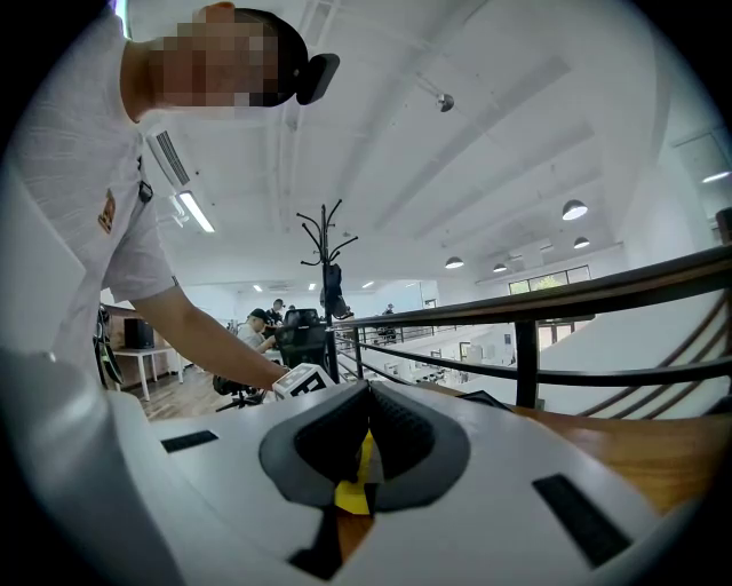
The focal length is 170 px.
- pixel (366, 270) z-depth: 544 centimeters.
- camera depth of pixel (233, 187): 256 centimeters.
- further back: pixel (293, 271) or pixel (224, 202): Pixel (293, 271).
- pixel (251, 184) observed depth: 266 centimeters.
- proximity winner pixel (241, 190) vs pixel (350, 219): Pixel (241, 190).
